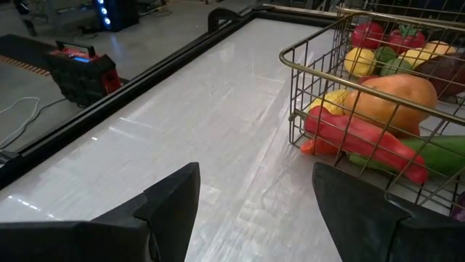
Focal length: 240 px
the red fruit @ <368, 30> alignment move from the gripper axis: Right by 23.6 centimetres / up by 8.7 centimetres
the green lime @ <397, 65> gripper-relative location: Right by 27.8 centimetres / up by 2.6 centimetres / forward by 33.4 centimetres
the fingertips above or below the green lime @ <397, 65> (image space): Below
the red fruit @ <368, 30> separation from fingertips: 45.0 centimetres
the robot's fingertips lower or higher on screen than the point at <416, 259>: Higher
